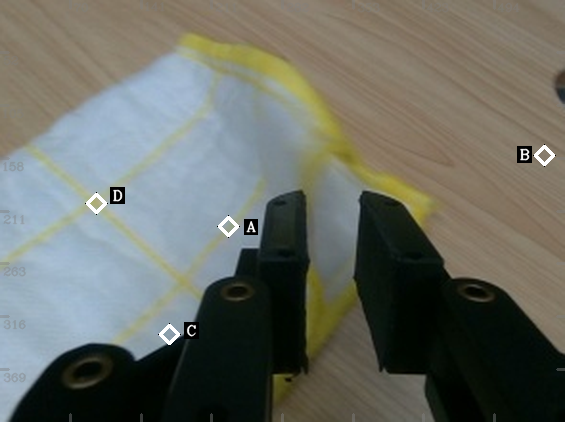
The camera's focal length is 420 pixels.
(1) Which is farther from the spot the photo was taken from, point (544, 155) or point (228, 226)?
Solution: point (544, 155)
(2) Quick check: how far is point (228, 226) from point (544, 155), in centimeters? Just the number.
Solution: 15.9
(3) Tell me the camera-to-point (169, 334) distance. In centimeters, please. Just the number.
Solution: 13.7
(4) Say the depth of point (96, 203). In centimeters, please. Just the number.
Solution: 15.2
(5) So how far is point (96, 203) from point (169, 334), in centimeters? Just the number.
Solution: 5.6
